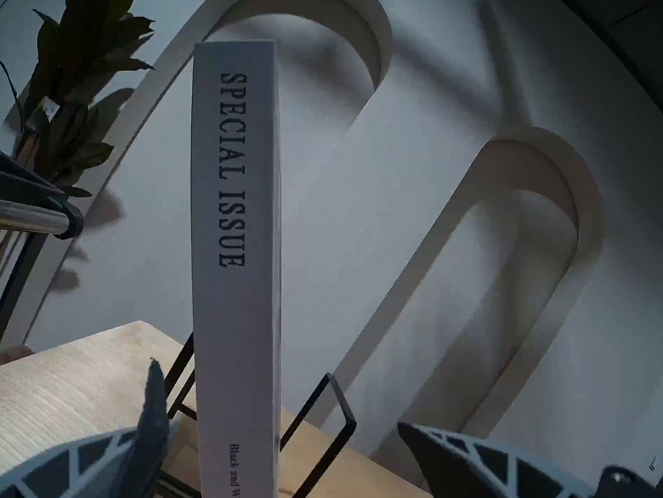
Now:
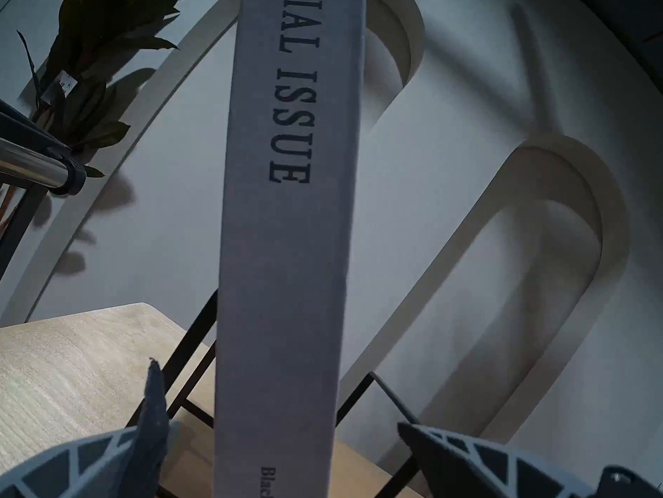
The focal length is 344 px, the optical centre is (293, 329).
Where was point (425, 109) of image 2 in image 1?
[396, 113]
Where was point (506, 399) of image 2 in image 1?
[493, 385]
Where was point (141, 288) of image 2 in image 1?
[134, 301]
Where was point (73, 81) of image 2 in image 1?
[56, 106]
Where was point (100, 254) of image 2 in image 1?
[93, 270]
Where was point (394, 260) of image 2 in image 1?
[374, 260]
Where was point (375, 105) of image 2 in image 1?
[349, 110]
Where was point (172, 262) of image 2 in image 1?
[162, 273]
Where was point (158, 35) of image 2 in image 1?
[134, 56]
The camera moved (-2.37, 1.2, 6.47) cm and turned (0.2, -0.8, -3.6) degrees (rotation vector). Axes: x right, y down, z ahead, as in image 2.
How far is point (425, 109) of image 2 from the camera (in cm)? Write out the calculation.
Match in image 1: (396, 113)
Lens distortion: too large to triangulate
Depth ≈ 122.6 cm
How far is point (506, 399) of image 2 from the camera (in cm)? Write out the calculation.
Match in image 1: (493, 385)
Lens distortion: too large to triangulate
Depth ≈ 160.3 cm
